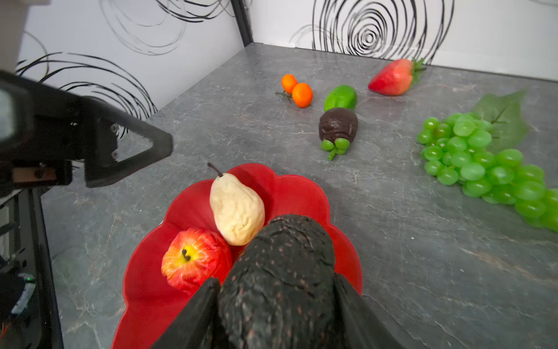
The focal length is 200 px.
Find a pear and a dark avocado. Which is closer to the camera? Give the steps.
Pear: pixel (237, 204), depth ≈ 22.1 cm
Dark avocado: pixel (276, 298), depth ≈ 6.6 cm
Comparison: 6.6 < 22.1
Closer to the camera: dark avocado
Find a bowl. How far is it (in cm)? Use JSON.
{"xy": [289, 194], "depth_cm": 25.4}
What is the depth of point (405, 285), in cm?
20.2
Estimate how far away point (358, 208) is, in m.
0.260
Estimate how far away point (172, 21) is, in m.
0.554
